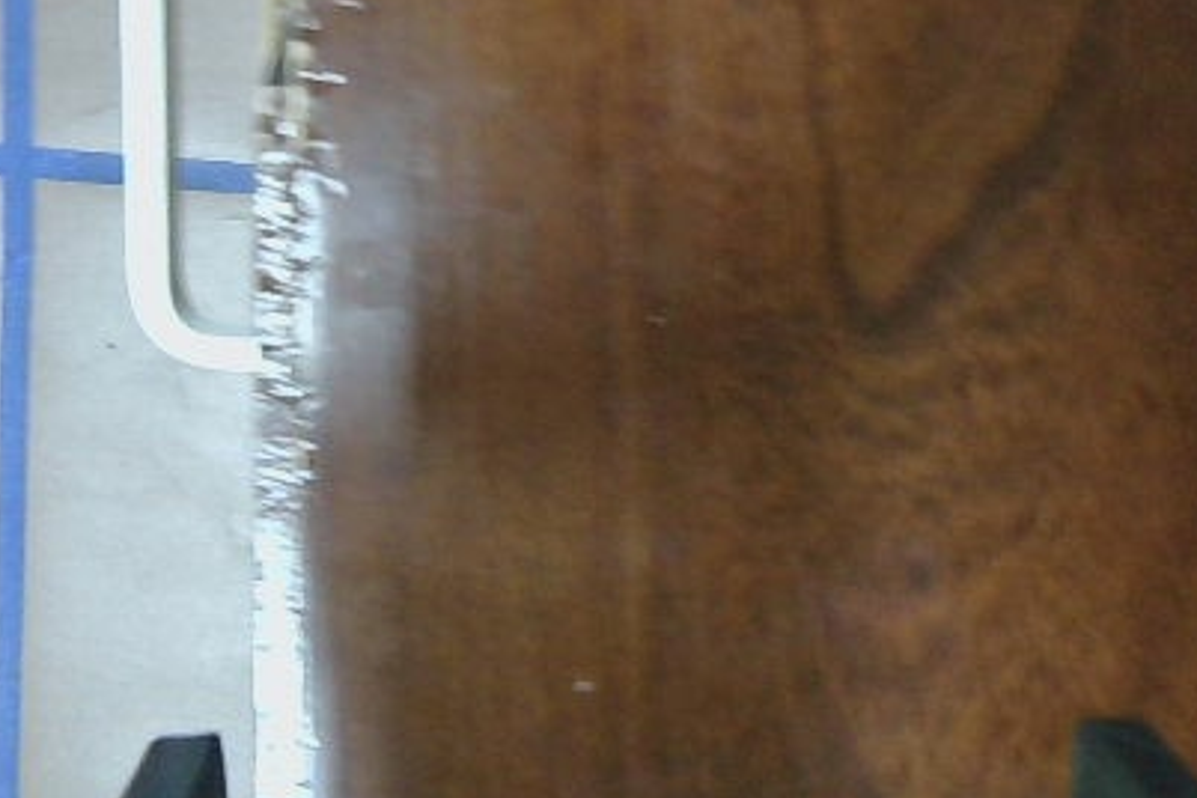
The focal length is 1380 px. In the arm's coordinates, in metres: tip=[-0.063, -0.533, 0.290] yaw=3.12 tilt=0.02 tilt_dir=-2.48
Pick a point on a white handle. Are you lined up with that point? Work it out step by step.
White handle: pixel (150, 183)
Going straight down, the gripper lands at: (599, 542)
Gap right in the image ~ -0.131 m
Gap up in the image ~ 0.058 m
Image right, in the arm's axes = (cos(yaw), sin(yaw)) = (cos(3.12), sin(3.12)) = (-1.000, 0.022)
Image up, in the arm's axes = (-sin(yaw), cos(yaw)) = (-0.022, -1.000)
Move = gap right * image right + gap up * image up = -0.131 * (-1.000, 0.022) + 0.058 * (-0.022, -1.000) = (0.130, -0.061) m
Goal = tip + move = (-0.063, -0.533) + (0.130, -0.061) = (0.067, -0.594) m
Distance to move = sqrt(0.130**2 + (-0.061)**2) = 0.144 m
Lined up (within 0.02 m)? 0.144 >= 0.02, so no
